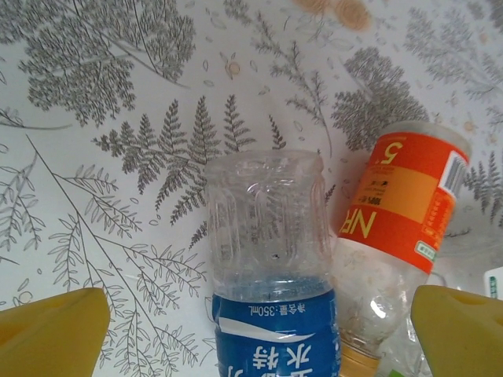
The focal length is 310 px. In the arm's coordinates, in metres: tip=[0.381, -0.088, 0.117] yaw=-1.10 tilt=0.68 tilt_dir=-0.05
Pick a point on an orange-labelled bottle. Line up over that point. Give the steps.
Orange-labelled bottle: pixel (401, 221)
Where the gripper would land: (210, 272)
Gap right in the picture ~ 0.104 m
Gap up in the picture ~ 0.023 m
Picture right, in the arm's axes = (cos(yaw), sin(yaw)) = (cos(-1.10), sin(-1.10)) = (0.454, -0.891)
Picture up, in the arm's axes = (-sin(yaw), cos(yaw)) = (0.891, 0.454)
Move = gap right * picture right + gap up * picture up = 0.104 * (0.454, -0.891) + 0.023 * (0.891, 0.454) = (0.068, -0.082) m
Target = tip + move = (0.381, -0.088) + (0.068, -0.082) = (0.449, -0.170) m
Distance to move = sqrt(0.068**2 + (-0.082)**2) = 0.107 m
Already lined up (within 0.02 m)? 0.107 >= 0.02, so no
